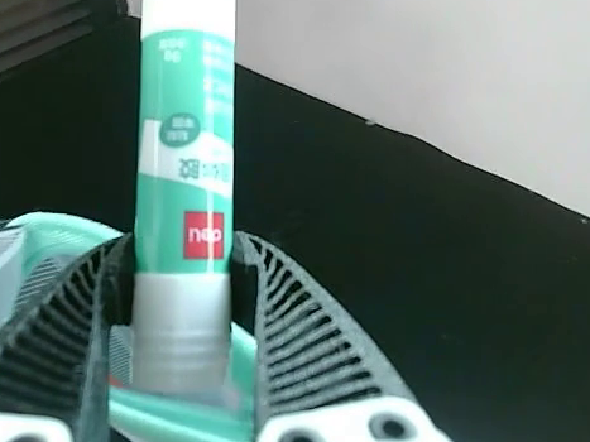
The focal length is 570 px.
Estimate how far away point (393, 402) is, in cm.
8.0
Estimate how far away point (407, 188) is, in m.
0.47
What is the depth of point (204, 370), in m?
0.12
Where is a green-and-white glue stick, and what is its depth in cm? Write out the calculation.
Position in the image: (182, 294)
Endpoints: (137, 181), (231, 183)
Apparent size = √((231 − 137)² + (183 − 181)²) = 94 px
Physical size ≈ 2.2 cm
Depth = focal length × physical size / apparent size = 570 × 2.2 / 94 = 13.3 cm
